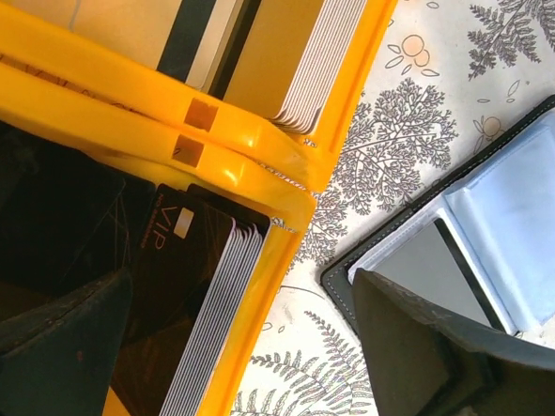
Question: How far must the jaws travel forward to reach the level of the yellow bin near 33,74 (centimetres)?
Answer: 0.6

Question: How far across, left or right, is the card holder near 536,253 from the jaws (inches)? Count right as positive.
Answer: +6.1

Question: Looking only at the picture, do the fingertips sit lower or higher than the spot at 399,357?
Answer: higher

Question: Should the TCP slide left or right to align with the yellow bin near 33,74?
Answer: left

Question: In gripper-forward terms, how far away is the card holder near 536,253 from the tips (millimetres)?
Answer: 45

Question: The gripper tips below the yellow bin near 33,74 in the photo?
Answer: yes

